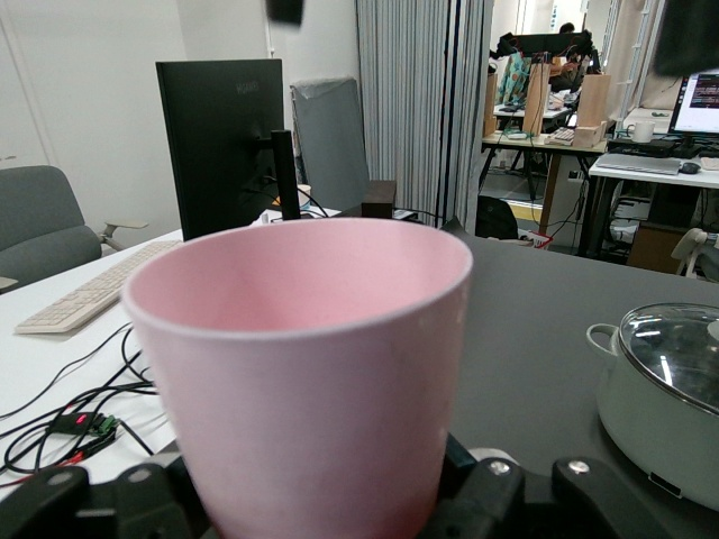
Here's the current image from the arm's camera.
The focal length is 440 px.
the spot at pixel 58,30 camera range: 6.0 ft
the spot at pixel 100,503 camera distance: 0.3 ft
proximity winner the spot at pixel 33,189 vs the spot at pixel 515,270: the spot at pixel 515,270
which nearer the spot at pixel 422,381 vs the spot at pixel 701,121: the spot at pixel 422,381
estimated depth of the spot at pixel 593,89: 7.4 ft
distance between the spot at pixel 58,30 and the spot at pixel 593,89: 8.3 ft
